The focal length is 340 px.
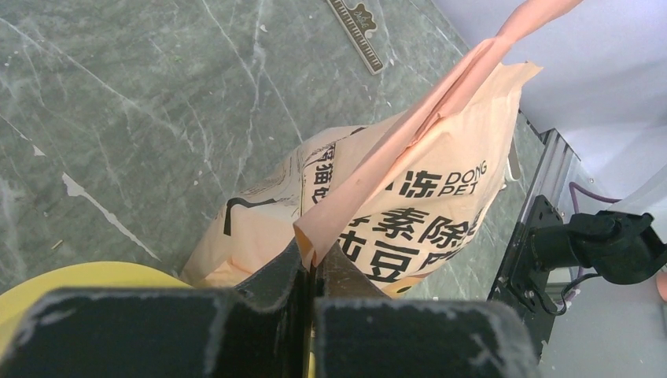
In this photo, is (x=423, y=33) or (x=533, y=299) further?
(x=423, y=33)

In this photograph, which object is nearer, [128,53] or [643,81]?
[128,53]

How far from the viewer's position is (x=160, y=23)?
34.1cm

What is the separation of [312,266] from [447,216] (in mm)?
90

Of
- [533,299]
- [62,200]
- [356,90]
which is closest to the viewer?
[62,200]

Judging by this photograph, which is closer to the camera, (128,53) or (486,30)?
(128,53)

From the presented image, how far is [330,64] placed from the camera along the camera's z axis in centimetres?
43.8

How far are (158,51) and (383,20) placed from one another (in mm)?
333

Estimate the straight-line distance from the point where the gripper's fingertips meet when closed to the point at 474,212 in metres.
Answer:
0.075

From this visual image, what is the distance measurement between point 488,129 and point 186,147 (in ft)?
0.888

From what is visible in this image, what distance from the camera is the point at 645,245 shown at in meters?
0.406

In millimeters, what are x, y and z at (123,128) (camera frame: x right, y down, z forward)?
(-185, -55, 297)

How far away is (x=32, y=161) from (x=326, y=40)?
0.341m

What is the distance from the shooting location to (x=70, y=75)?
0.947 ft

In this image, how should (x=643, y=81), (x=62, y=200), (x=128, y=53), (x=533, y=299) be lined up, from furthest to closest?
(x=643, y=81) > (x=533, y=299) > (x=128, y=53) > (x=62, y=200)

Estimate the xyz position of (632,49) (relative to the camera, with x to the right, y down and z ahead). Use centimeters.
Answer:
(47.9, -22.6, 53.7)

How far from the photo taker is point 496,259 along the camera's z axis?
491mm

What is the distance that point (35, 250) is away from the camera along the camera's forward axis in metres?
0.246

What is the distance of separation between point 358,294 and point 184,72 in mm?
336

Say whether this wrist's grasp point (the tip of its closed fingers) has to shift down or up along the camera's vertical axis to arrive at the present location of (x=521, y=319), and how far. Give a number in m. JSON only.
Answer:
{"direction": "down", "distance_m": 0.163}

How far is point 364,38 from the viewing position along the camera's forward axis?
1.543 ft

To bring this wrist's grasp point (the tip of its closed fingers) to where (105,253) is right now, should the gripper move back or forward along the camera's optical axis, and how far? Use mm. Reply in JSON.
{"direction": "forward", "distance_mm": 117}

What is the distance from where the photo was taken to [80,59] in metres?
0.296

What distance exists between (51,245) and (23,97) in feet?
0.400

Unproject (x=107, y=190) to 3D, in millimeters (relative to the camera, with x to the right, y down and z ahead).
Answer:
(-186, 0, 278)

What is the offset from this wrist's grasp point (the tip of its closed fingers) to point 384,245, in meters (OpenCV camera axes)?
(0.033, 0.011, 0.028)

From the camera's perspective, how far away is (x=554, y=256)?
0.489 metres
